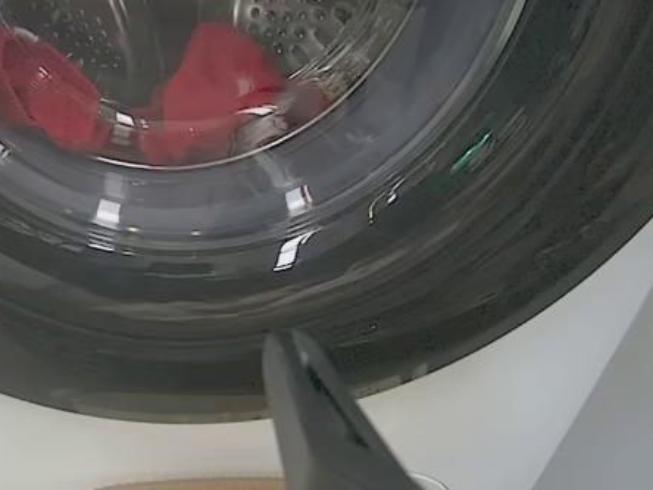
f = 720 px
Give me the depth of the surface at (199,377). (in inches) It's about 14.5 inches away.
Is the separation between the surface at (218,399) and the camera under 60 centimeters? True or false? True.
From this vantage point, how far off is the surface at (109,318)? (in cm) Looks like 34.3 centimeters.
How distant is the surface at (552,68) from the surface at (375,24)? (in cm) Somewhere around 9.1 centimeters.
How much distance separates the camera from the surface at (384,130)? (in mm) It's roughly 374 millimeters from the lens.
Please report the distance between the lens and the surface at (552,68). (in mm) Approximately 332 millimeters.
